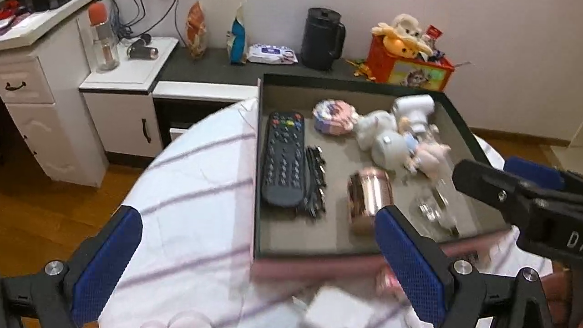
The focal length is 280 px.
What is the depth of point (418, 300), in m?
0.065
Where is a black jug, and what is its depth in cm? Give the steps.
Location: (324, 33)
Opposite edges: (303, 35), (343, 43)
Size in pixels = sqrt((343 - 303)**2 + (43 - 35)**2) = 41 px
Actual size ~ 15.4 cm
Depth = focal length * actual size / size in pixels = 280 * 15.4 / 41 = 105.2 cm
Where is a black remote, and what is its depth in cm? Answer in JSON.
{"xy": [284, 161], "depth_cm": 29.0}
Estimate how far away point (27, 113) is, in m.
0.769
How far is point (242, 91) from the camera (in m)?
0.951
